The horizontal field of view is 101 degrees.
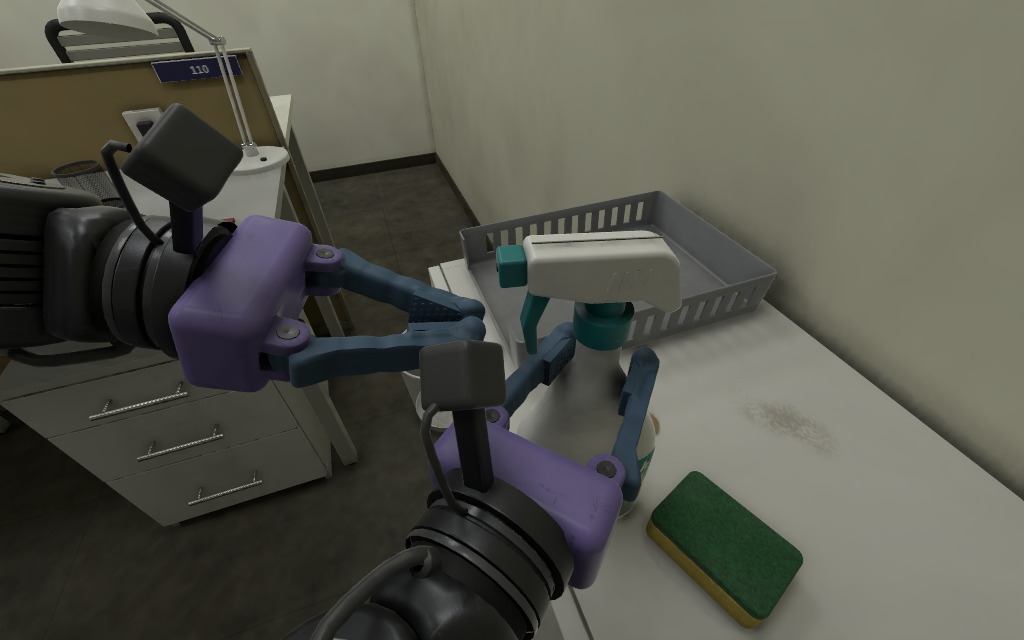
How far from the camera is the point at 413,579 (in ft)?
0.485

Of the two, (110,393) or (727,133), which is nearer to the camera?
(727,133)

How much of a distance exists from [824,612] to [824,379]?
253 millimetres

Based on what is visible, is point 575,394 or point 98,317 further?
point 575,394

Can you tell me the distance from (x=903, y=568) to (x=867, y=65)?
0.454 meters

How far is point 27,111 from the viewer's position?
1.039 metres

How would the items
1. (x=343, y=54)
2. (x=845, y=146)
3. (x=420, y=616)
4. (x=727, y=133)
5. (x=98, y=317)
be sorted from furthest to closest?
1. (x=343, y=54)
2. (x=727, y=133)
3. (x=845, y=146)
4. (x=98, y=317)
5. (x=420, y=616)

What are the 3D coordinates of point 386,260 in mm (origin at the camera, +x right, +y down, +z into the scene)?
(-630, -299, 2142)

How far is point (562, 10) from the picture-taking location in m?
0.935

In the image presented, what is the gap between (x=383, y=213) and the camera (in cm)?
252.0

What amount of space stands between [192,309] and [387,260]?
205.5cm

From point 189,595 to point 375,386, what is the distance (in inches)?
28.29

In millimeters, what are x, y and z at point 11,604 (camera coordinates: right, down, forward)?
(-1227, 698, 1047)

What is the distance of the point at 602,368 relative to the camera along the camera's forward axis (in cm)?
25.2

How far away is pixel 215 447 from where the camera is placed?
1024 mm

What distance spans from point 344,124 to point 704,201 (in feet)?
8.854

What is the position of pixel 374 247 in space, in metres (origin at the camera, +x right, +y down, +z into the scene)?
(-0.721, -0.380, 2.238)

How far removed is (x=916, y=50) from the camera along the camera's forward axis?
0.380 m

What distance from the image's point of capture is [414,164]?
3.026 metres

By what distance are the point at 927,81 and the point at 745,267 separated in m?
0.246

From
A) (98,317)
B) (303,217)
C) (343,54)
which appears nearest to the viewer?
(98,317)

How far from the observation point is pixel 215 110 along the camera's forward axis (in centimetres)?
116.1

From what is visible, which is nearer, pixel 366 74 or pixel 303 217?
pixel 303 217
